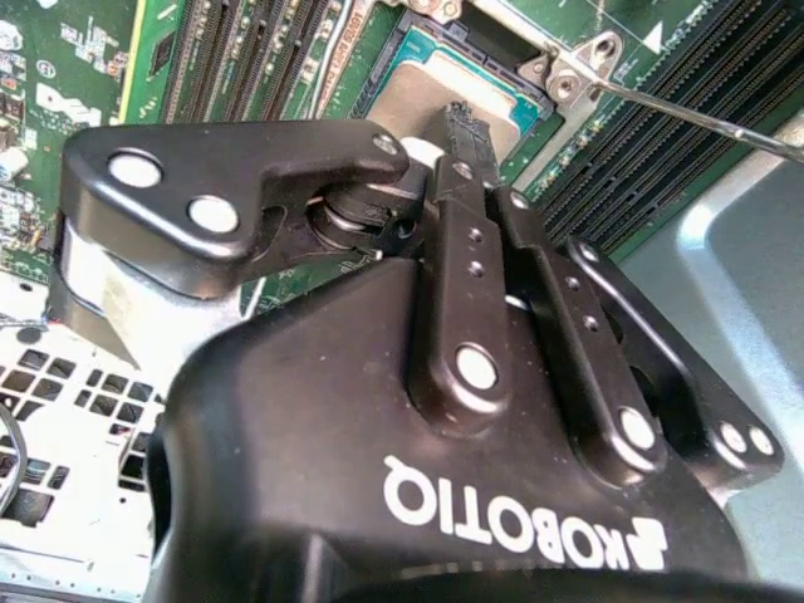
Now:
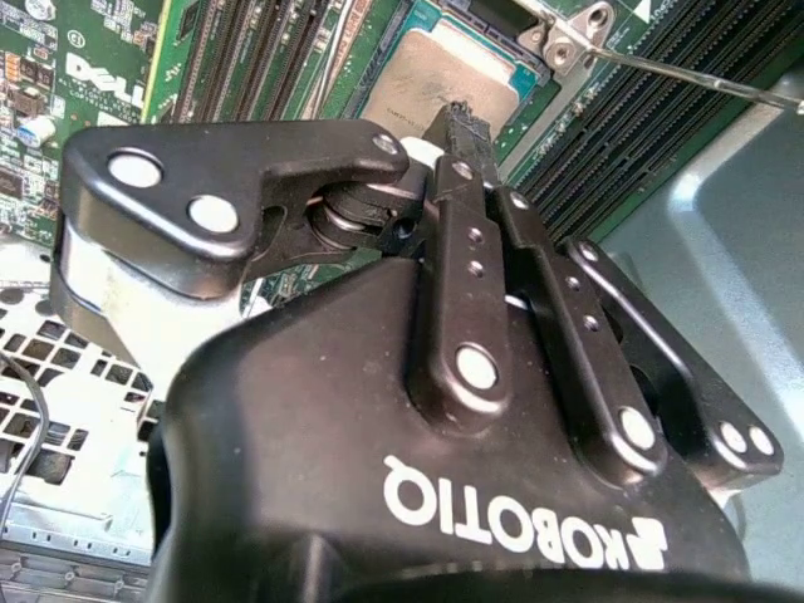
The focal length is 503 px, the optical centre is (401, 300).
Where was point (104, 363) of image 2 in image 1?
[88, 394]
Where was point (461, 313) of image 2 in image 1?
on the gripper
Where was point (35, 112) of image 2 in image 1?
[5, 144]
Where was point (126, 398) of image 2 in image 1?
[110, 431]
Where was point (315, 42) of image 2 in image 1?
[301, 72]
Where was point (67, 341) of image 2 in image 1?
[49, 370]
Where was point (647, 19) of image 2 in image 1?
[658, 50]
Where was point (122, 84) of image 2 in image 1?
[97, 115]
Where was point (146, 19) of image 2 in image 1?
[120, 49]
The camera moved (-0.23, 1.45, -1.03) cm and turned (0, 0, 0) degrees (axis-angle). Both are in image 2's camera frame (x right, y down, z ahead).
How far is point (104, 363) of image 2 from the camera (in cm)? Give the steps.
Match in image 1: (88, 394)
Lens distortion: small
Corrected for the turn = (88, 394) rotated by (0, 0, 0) degrees = (88, 394)
Shift in y = 394 - 363 = 31 px
Pixels from centre = 394 - 300 = 94 px
Depth = (focal length × move down - pixels from centre × move ahead) / shift = (503 × 1.45 - 94 × (-1.03)) / 31 = (729.35 - (-96.82)) / 31 = 826.17 / 31 = 26.7 cm
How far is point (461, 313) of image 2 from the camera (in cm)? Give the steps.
Match in image 1: it moves with the camera, so can't triangulate
Depth ≈ 6.9 cm
